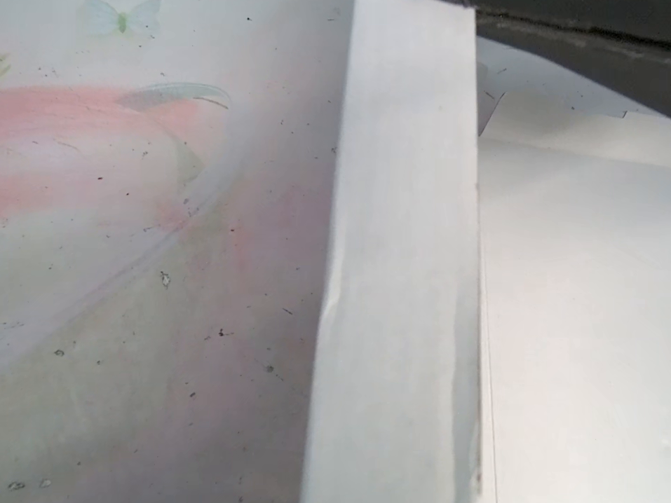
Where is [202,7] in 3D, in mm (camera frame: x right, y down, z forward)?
(-77, -141, 340)

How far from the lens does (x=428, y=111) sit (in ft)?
0.321

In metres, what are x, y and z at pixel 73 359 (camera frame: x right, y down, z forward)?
(-0.104, 0.043, 0.222)

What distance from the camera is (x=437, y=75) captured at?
101 millimetres

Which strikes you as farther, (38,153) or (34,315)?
(38,153)

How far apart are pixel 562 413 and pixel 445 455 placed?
6.37 inches

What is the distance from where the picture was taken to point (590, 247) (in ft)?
0.803

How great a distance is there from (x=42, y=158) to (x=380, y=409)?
0.256m

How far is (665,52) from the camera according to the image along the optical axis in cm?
9.0

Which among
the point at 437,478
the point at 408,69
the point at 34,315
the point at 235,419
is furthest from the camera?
the point at 34,315

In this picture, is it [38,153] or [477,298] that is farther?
[38,153]

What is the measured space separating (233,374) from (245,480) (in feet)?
0.139

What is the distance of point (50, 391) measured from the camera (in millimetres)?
215

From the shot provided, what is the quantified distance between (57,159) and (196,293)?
101 millimetres

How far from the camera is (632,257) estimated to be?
24.2 centimetres

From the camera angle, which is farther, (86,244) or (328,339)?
(86,244)

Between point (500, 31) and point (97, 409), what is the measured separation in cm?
19.7

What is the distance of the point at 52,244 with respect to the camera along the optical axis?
25.1 centimetres

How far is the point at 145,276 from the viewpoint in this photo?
0.792ft

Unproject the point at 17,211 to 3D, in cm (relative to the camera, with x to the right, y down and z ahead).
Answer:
(-14.1, -1.5, 26.1)

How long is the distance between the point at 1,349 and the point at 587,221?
0.938ft

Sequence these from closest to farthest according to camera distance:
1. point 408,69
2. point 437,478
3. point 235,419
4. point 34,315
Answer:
point 437,478 < point 408,69 < point 235,419 < point 34,315

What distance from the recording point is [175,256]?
0.808 feet
